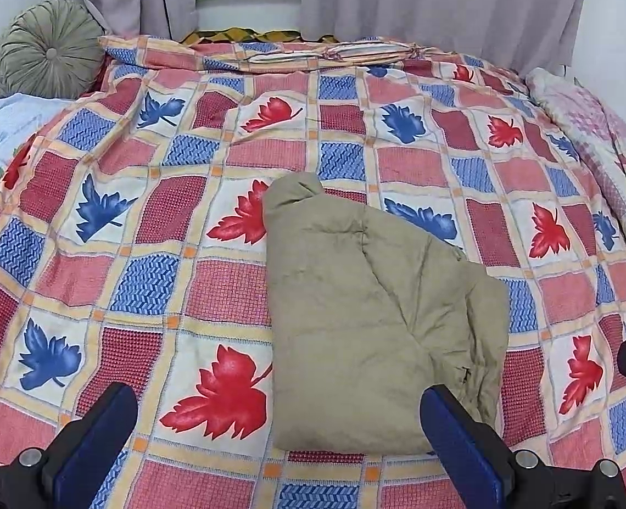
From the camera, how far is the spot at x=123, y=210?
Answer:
About 0.524 meters.
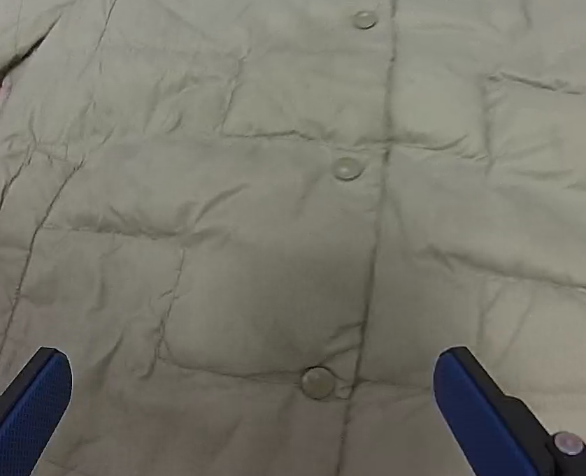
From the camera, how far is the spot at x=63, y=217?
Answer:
About 0.216 meters.
